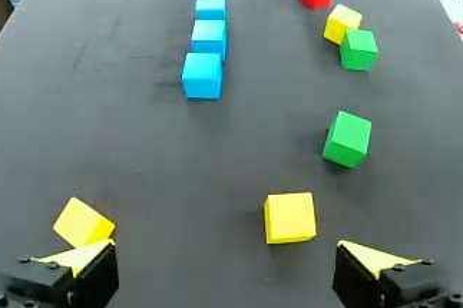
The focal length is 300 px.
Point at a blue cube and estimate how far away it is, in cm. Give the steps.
Location: (202, 72)
Endpoints: (202, 53), (202, 98)
Size in the image = 98 - 53 = 45 px
Real size ≈ 3.9 cm
Depth = focal length · real size / size in the image = 300 · 3.9 / 45 = 26.0 cm
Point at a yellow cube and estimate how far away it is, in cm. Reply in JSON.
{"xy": [288, 211], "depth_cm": 19.4}
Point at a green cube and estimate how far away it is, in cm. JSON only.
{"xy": [349, 135], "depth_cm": 21.9}
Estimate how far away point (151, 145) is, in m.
0.25
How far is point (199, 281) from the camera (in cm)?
19.9
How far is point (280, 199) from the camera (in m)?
0.20
